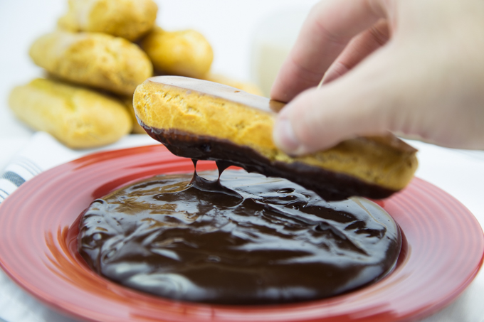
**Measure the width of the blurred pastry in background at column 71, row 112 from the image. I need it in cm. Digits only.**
4.2

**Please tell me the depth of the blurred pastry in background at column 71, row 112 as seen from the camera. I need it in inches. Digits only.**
17.9

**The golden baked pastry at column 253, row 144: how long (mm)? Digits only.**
126

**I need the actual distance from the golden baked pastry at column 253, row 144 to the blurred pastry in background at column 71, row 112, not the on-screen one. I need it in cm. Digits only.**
21.8

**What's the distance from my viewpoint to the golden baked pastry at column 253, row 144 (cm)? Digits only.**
27.8

